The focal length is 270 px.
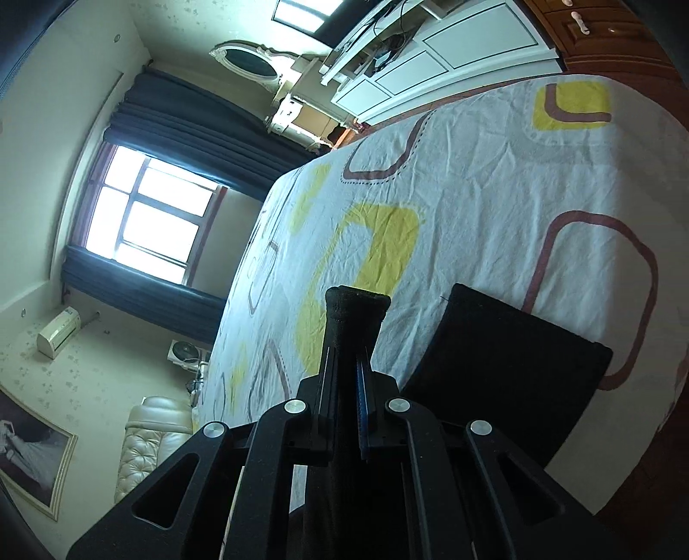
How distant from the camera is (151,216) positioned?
2.513 meters

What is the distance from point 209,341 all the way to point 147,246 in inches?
58.08

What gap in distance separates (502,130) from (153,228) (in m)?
3.524

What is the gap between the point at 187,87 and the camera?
196.9 cm

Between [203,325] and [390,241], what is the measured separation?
3.222m

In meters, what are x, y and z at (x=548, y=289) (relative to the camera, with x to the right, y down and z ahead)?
(0.121, 0.001, 0.125)

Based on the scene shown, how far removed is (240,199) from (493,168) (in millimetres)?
3137

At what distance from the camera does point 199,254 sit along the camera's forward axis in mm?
2828

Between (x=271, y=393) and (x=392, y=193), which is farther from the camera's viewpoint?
(x=271, y=393)

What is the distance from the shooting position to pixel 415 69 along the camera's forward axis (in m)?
0.917

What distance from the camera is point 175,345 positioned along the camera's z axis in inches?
99.98

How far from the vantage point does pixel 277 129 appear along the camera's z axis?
238.2cm

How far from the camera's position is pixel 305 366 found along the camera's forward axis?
35.1 centimetres

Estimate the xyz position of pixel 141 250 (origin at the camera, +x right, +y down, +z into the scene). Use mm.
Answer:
(-2569, -475, 2537)

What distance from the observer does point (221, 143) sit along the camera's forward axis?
2.383 meters

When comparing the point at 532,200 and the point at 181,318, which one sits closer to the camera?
the point at 532,200

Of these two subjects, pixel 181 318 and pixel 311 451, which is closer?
pixel 311 451
